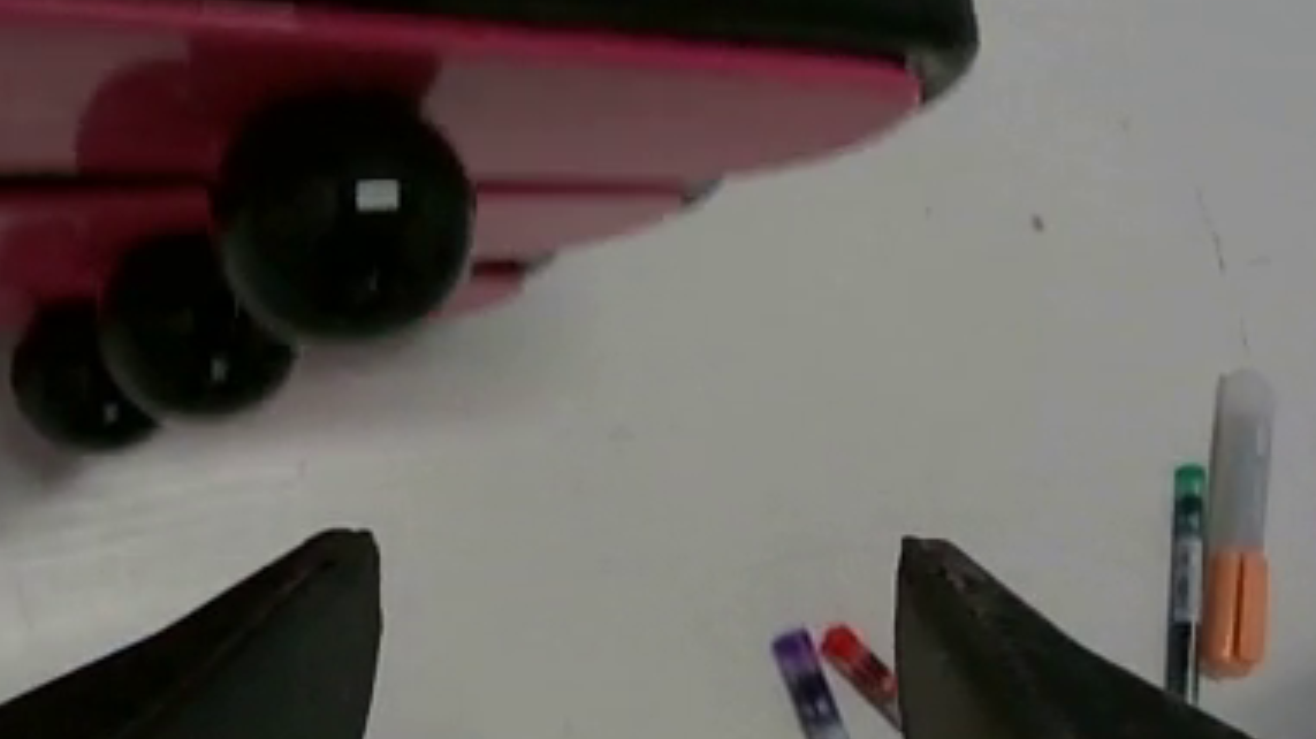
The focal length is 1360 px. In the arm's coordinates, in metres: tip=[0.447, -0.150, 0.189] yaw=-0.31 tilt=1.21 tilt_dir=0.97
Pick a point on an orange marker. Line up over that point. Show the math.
Orange marker: pixel (1238, 588)
Spot straight below the gripper: (159, 640)
Error right in the image ≈ 0.379 m
Error up in the image ≈ 0.031 m
Image right, in the arm's axes = (cos(yaw), sin(yaw)) = (cos(-0.31), sin(-0.31)) = (0.952, -0.305)
Image up, in the arm's axes = (-sin(yaw), cos(yaw)) = (0.305, 0.952)
Move = error right * image right + error up * image up = 0.379 * (0.952, -0.305) + 0.031 * (0.305, 0.952) = (0.370, -0.086) m
Target = tip + move = (0.447, -0.150) + (0.370, -0.086) = (0.817, -0.236) m
Distance to move = sqrt(0.370^2 + (-0.086)^2) = 0.380 m
Lined up to begin with (within 0.02 m)? 0.380 >= 0.02, so no
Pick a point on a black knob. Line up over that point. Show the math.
Black knob: pixel (340, 195)
Spot straight below the gripper: (159, 640)
Error right in the image ≈ -0.031 m (measured in the arm's xy plane; from this camera angle, the point appears right of the landing spot)
Error up in the image ≈ 0.040 m
Image right, in the arm's axes = (cos(yaw), sin(yaw)) = (cos(-0.31), sin(-0.31)) = (0.952, -0.305)
Image up, in the arm's axes = (-sin(yaw), cos(yaw)) = (0.305, 0.952)
Move = error right * image right + error up * image up = -0.031 * (0.952, -0.305) + 0.040 * (0.305, 0.952) = (-0.017, 0.048) m
Target = tip + move = (0.447, -0.150) + (-0.017, 0.048) = (0.430, -0.102) m
Distance to move = sqrt((-0.017)^2 + 0.048^2) = 0.051 m
Lined up to begin with (within 0.02 m)? 0.051 >= 0.02, so no
